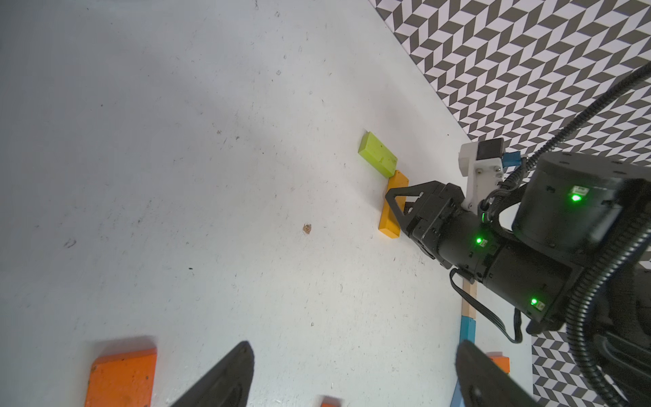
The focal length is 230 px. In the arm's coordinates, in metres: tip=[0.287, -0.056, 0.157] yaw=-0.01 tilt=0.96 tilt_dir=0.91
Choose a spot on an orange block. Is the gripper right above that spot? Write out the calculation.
Orange block: pixel (120, 381)
Where the gripper would land: (240, 309)
Error right in the picture ≈ -0.070 m
Error up in the picture ≈ -0.032 m
Picture right, in the arm's axes = (cos(yaw), sin(yaw)) = (cos(-0.01), sin(-0.01)) = (1.000, -0.010)
Picture up, in the arm's axes = (-sin(yaw), cos(yaw)) = (0.010, 1.000)
Move = error right * picture right + error up * picture up = -0.070 * (1.000, -0.010) + (-0.032) * (0.010, 1.000) = (-0.070, -0.031) m
Goal = tip + move = (0.287, -0.056) + (-0.070, -0.031) = (0.217, -0.087) m
Distance to move = sqrt((-0.070)^2 + (-0.031)^2) = 0.077 m
Lined up (within 0.02 m)? 0.077 >= 0.02, so no
